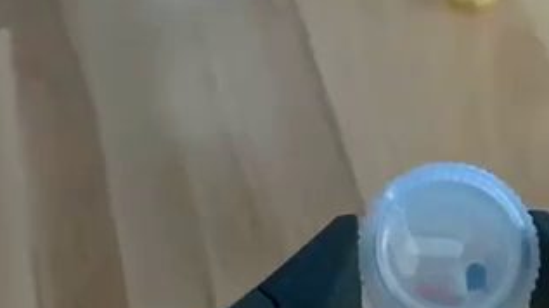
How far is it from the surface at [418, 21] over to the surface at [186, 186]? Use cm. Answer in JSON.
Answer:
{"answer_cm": 19}
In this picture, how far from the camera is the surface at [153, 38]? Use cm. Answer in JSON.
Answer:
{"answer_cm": 38}
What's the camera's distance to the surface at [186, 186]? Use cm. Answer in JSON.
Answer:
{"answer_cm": 34}
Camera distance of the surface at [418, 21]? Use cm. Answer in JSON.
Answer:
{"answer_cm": 19}
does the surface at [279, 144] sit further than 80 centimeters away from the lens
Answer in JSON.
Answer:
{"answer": false}
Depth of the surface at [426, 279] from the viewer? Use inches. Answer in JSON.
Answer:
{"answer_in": 4}
